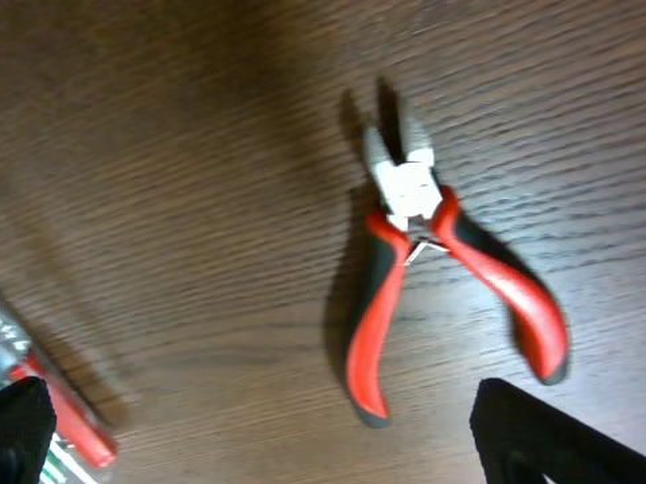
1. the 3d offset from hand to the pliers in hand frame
4.3 centimetres right, 3.2 centimetres up and 3.9 centimetres forward.
